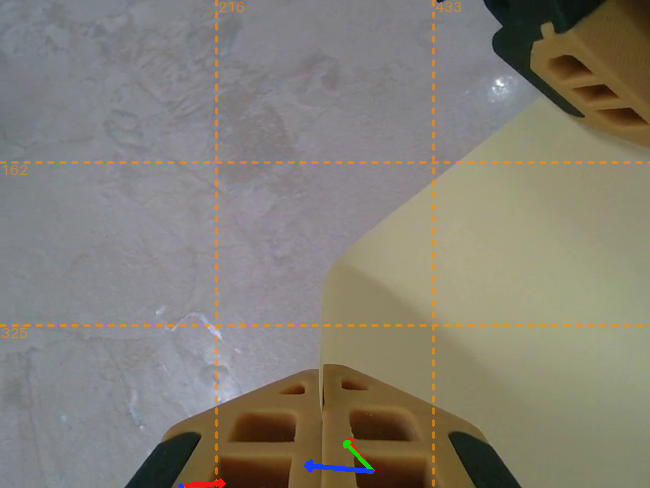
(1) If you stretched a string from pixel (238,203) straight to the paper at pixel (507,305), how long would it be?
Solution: Approx. 12.6 cm
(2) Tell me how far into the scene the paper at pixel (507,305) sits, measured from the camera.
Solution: Approx. 13.7 cm
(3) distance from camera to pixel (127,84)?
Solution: Approx. 26.3 cm
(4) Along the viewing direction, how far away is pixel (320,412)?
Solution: Approx. 7.0 cm
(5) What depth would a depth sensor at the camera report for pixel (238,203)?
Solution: Approx. 19.4 cm
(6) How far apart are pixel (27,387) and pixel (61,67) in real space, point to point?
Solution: Approx. 23.5 cm
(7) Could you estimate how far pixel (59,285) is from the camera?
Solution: Approx. 20.9 cm
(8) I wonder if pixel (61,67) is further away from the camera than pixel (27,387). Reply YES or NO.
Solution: YES
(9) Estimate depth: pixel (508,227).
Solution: Approx. 14.7 cm
